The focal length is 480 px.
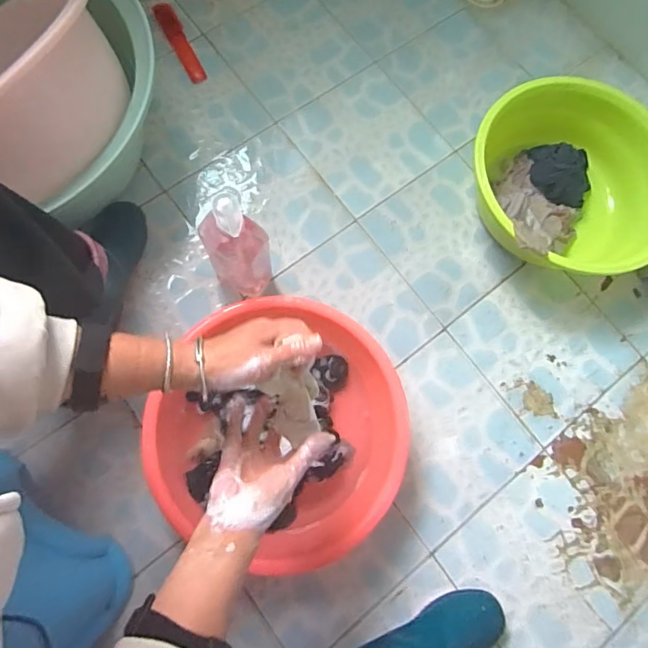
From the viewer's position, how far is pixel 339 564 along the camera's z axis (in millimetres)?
758

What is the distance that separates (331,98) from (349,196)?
0.21 metres

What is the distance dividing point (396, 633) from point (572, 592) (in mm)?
279

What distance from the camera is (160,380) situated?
16.64 inches

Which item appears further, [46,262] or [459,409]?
[459,409]

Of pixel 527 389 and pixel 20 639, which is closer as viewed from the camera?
pixel 20 639

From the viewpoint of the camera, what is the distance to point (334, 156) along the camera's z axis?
889 millimetres

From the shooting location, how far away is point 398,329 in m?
0.84

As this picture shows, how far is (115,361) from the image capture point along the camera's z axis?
398 mm

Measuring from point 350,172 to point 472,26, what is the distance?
17.00 inches

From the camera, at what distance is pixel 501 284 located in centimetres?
86.6

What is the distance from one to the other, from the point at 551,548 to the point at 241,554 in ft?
1.86

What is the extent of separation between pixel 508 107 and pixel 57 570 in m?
0.99

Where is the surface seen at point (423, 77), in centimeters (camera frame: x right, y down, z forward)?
(20.1, -49.9, 93.5)

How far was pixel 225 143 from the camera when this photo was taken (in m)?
0.87

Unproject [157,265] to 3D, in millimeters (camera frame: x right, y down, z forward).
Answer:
(-289, -104, 823)

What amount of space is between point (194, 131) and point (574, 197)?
70.7 cm

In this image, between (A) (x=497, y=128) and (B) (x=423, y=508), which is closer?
(B) (x=423, y=508)

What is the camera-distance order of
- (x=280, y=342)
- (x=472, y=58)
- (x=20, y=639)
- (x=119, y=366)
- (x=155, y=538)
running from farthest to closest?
(x=472, y=58), (x=155, y=538), (x=20, y=639), (x=280, y=342), (x=119, y=366)

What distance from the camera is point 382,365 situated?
0.70 m

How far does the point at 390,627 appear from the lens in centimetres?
74.0

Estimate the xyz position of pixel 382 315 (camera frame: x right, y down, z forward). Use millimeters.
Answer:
(101, -18, 842)

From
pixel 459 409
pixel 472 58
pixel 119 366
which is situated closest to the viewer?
pixel 119 366
